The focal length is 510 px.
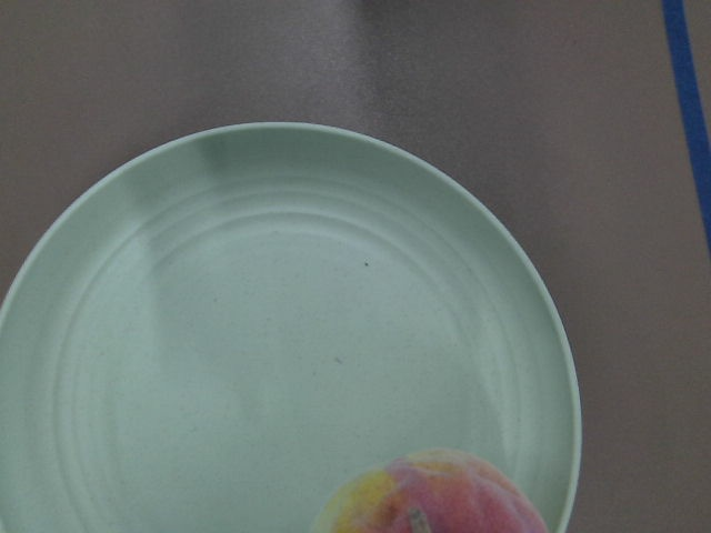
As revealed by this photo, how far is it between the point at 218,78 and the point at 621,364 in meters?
0.219

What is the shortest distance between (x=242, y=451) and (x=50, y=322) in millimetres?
94

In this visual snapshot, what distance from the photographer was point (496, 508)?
0.162 m

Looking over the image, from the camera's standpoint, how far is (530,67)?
0.232 m

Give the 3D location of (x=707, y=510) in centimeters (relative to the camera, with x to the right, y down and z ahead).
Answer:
(14.8, 10.3, 21.4)

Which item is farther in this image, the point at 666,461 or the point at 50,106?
the point at 50,106

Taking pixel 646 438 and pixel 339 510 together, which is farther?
pixel 646 438

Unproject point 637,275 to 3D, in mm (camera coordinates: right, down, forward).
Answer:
(122, 5, 223)

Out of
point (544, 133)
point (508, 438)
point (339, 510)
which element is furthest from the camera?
point (544, 133)

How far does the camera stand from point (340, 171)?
0.213 m

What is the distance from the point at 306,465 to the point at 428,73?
18.1cm

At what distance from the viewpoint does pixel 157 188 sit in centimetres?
21.0

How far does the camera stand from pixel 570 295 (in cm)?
22.3

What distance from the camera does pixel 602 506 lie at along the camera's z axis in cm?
21.5

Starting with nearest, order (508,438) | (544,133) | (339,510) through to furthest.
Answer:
(339,510), (508,438), (544,133)

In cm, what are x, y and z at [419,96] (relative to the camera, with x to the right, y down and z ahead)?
(2.9, -7.6, 23.2)

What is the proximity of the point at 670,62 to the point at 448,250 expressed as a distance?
0.448ft

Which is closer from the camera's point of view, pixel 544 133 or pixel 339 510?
pixel 339 510

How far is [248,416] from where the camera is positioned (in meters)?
0.217

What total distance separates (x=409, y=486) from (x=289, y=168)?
0.429 ft

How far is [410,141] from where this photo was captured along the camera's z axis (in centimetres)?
23.0

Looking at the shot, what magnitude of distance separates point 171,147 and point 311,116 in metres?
0.064

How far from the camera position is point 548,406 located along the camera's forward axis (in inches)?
7.77
